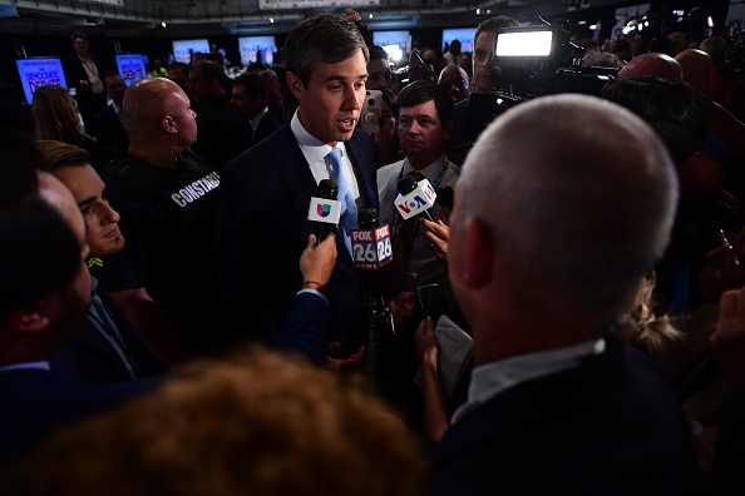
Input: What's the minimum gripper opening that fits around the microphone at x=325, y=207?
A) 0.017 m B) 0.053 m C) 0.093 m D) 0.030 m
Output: B)
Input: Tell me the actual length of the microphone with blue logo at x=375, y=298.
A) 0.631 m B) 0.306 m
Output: B)
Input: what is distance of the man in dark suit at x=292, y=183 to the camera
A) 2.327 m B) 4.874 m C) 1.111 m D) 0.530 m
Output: C)
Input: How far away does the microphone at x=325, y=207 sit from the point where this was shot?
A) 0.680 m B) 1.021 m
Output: B)
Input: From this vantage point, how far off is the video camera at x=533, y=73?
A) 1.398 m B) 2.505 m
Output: A)
